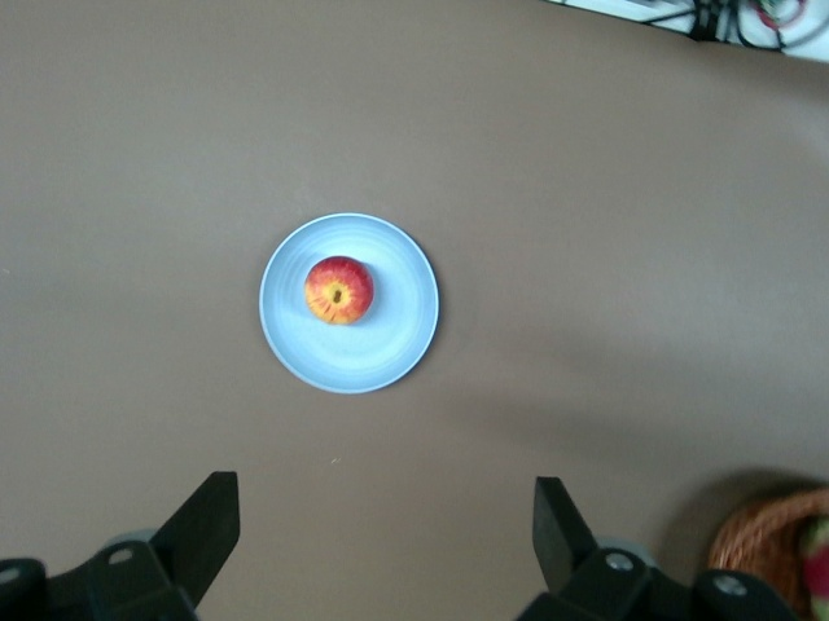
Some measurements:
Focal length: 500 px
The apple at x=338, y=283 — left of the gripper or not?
yes
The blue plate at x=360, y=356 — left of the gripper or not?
yes
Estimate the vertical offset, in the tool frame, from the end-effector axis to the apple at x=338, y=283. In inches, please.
2.5 in up
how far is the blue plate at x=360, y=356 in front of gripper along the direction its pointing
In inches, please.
~16.1 in
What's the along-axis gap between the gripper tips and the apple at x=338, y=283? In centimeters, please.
~35.7 cm
